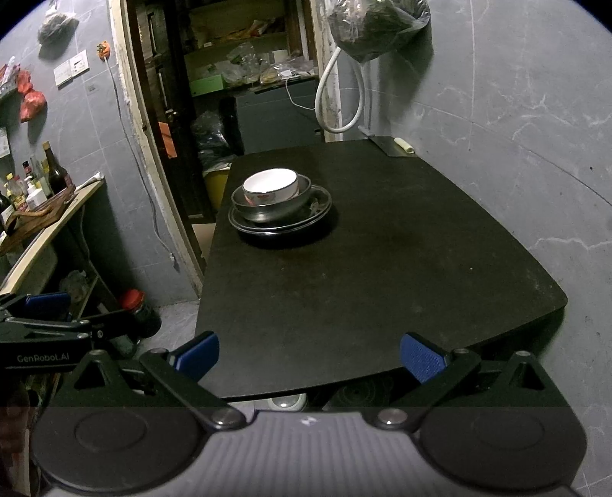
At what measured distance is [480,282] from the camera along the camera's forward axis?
0.322m

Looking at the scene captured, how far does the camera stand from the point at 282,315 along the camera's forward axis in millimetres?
320

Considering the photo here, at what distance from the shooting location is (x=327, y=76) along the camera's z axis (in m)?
0.764

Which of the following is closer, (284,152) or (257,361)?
(257,361)

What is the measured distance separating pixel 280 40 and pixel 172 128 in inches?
41.60

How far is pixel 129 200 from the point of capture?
39.56 inches

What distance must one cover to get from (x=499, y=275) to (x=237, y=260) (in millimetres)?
372

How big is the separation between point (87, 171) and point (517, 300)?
4.571 feet

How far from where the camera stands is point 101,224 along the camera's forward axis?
1022 mm

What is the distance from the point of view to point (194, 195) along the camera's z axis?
1.813 metres

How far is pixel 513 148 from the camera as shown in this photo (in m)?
0.342

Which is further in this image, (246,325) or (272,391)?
(246,325)

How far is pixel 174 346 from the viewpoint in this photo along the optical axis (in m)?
1.188

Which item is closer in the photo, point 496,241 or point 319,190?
point 496,241

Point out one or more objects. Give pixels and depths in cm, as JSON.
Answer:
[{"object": "nested bowls", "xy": [272, 197], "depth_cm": 41.2}, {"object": "table", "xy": [383, 268], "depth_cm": 36.3}]

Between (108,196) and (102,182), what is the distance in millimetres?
75

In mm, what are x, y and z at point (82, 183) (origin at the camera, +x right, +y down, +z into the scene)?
(-972, -348, 884)

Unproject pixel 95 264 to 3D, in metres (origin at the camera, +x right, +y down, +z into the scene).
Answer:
(-1.021, -0.001, 1.065)
